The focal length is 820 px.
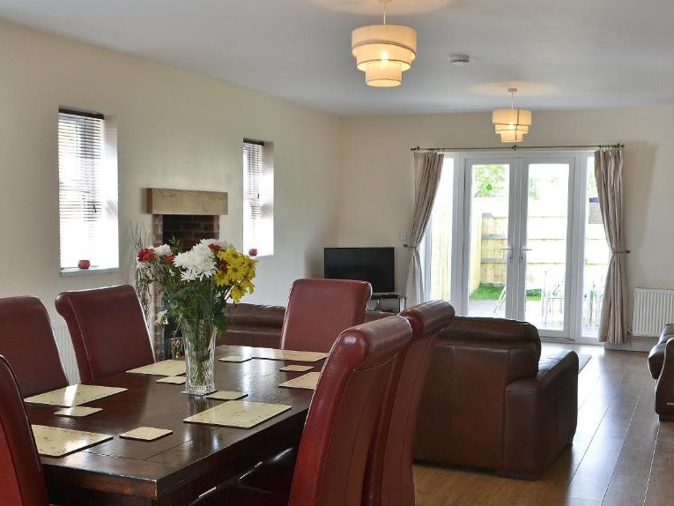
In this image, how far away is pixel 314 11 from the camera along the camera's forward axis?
4847mm

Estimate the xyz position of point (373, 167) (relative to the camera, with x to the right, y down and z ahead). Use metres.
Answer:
(0.44, -1.04, 10.03)

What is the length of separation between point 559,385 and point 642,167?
4958 millimetres

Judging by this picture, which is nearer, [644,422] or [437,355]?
[437,355]

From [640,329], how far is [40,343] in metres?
7.18

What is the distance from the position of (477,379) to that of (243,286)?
1933 millimetres

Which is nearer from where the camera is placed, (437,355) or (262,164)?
(437,355)

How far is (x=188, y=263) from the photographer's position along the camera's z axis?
269 cm

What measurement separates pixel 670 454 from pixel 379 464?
9.51 feet

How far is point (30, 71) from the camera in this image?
17.7ft

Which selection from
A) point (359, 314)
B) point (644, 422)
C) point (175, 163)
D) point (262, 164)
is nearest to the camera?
point (359, 314)

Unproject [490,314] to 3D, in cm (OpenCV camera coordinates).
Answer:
(180, 72, 956)

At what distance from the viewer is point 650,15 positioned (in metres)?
4.79

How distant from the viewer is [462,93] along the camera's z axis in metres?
7.95

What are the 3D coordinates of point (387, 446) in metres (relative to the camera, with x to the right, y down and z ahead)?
(0.17, 0.66, 2.78)

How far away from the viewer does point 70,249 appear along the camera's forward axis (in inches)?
232

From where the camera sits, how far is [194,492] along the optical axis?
222 centimetres

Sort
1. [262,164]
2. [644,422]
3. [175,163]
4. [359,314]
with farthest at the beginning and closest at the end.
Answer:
[262,164] > [175,163] > [644,422] > [359,314]

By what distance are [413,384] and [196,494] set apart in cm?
94

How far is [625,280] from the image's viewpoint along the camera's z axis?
885 cm

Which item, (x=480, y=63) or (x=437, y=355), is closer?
(x=437, y=355)

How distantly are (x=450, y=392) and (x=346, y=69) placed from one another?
3.28 metres

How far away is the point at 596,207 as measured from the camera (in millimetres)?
9064
